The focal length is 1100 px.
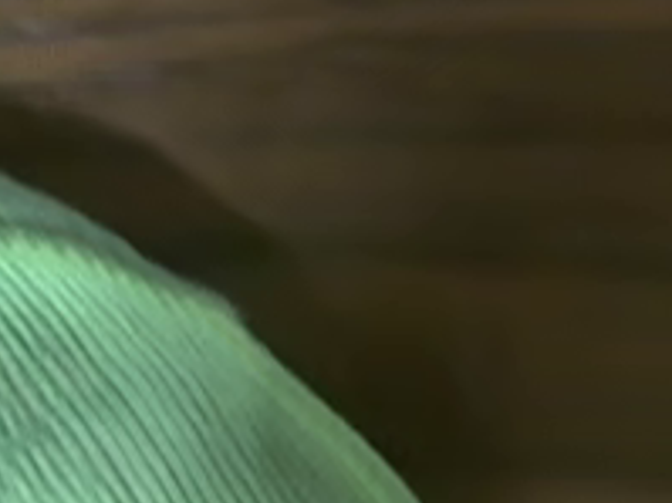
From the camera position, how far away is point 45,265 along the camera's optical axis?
12.9 cm

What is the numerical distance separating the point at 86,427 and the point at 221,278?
2.5 cm

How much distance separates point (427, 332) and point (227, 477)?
30 millimetres

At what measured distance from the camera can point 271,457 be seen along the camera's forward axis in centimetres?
13.1

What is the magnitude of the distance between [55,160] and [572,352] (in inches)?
2.67

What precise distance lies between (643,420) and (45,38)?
0.087 m

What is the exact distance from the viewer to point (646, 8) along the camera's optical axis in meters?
0.142

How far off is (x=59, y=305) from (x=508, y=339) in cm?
5.4

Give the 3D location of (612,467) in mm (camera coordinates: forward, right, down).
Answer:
(138, 31, 25)

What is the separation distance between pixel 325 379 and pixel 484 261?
2.4cm

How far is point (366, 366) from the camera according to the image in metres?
0.139

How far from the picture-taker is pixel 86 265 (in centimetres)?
13.0

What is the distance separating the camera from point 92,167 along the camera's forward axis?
0.140 metres

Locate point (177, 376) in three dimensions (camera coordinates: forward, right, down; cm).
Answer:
(13.1, -1.9, 1.5)

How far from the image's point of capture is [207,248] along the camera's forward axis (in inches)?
5.48

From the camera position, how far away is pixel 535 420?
0.138m

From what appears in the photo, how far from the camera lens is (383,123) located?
141 mm

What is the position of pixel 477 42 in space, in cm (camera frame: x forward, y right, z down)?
(14.2, 1.6, -2.6)
